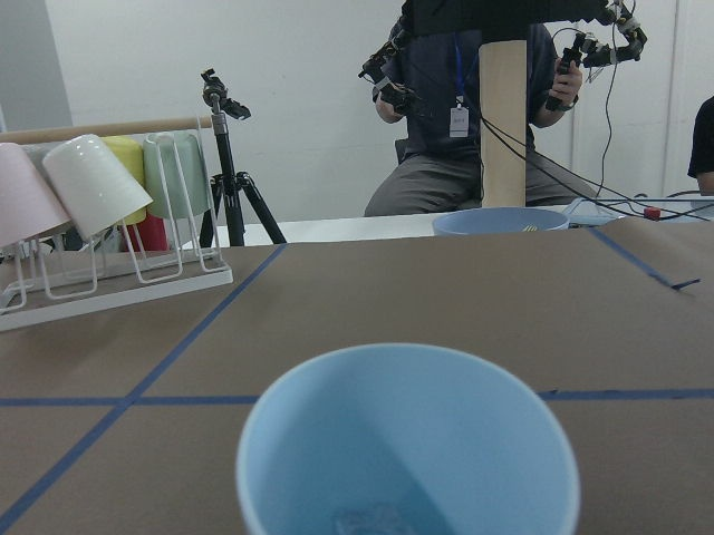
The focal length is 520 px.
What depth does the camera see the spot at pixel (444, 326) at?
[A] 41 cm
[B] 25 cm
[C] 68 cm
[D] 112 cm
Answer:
A
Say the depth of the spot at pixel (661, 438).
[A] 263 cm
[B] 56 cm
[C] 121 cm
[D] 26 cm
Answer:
D
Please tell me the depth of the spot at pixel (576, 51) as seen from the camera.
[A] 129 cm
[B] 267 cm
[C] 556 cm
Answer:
A
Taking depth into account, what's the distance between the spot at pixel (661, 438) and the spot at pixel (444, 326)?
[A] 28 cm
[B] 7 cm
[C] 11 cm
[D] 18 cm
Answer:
D
